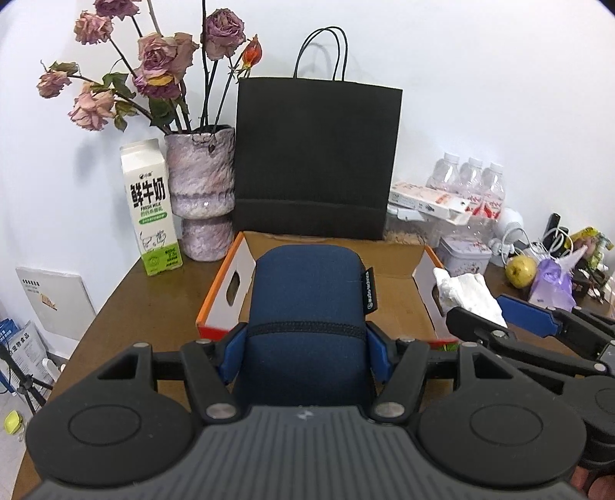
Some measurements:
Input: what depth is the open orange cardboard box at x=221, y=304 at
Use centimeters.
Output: 35 centimeters
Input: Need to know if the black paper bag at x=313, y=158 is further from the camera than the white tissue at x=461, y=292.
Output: yes
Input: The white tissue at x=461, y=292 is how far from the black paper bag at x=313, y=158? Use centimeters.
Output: 32 centimeters
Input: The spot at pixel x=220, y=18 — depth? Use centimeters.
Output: 25 centimeters
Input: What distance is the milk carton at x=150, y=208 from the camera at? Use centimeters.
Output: 42 centimeters
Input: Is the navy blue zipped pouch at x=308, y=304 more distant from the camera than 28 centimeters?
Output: no
